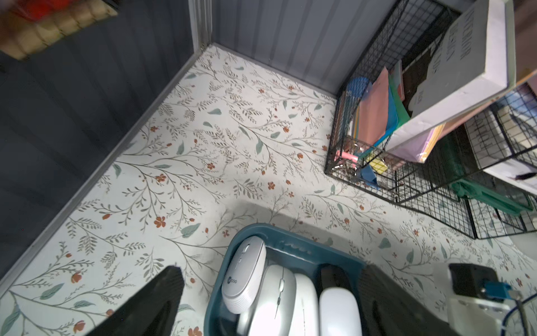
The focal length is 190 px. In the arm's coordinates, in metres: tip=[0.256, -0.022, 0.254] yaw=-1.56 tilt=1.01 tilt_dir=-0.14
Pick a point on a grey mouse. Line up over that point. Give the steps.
Grey mouse: pixel (273, 314)
Spot straight below the gripper: (239, 279)
Error right in the image ~ 0.043 m
Error up in the image ~ -0.032 m
Image right, in the arm's axes = (cos(yaw), sin(yaw)) = (cos(-1.56), sin(-1.56)) = (0.011, -1.000)
Image up, in the arm's axes = (-sin(yaw), cos(yaw)) = (1.000, 0.011)
Move = error right * image right + error up * image up = 0.043 * (0.011, -1.000) + (-0.032) * (1.000, 0.011) = (-0.032, -0.043) m
New position = tip + move = (0.256, -0.022) + (-0.032, -0.043) = (0.224, -0.065) m
Distance to move = sqrt((-0.032)**2 + (-0.043)**2) = 0.054 m
Lined up to begin with (within 0.02 m)? 0.054 >= 0.02, so no
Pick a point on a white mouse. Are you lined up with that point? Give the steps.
White mouse: pixel (243, 277)
Spot straight below the gripper: (239, 279)
Error right in the image ~ 0.004 m
Error up in the image ~ 0.003 m
Image right, in the arm's axes = (cos(yaw), sin(yaw)) = (cos(-1.56), sin(-1.56)) = (0.011, -1.000)
Image up, in the arm's axes = (-sin(yaw), cos(yaw)) = (1.000, 0.011)
Move = error right * image right + error up * image up = 0.004 * (0.011, -1.000) + 0.003 * (1.000, 0.011) = (0.003, -0.004) m
New position = tip + move = (0.256, -0.022) + (0.003, -0.004) = (0.259, -0.026) m
Distance to move = sqrt(0.003**2 + (-0.004)**2) = 0.005 m
Lined up (within 0.02 m)? 0.005 < 0.02, so yes
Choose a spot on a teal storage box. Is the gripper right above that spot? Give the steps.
Teal storage box: pixel (295, 252)
Spot straight below the gripper: (239, 279)
Error right in the image ~ 0.099 m
Error up in the image ~ 0.040 m
Image right, in the arm's axes = (cos(yaw), sin(yaw)) = (cos(-1.56), sin(-1.56)) = (0.011, -1.000)
Image up, in the arm's axes = (-sin(yaw), cos(yaw)) = (1.000, 0.011)
Move = error right * image right + error up * image up = 0.099 * (0.011, -1.000) + 0.040 * (1.000, 0.011) = (0.041, -0.099) m
New position = tip + move = (0.256, -0.022) + (0.041, -0.099) = (0.297, -0.121) m
Distance to move = sqrt(0.041**2 + (-0.099)**2) = 0.107 m
Lined up (within 0.02 m)? 0.107 >= 0.02, so no
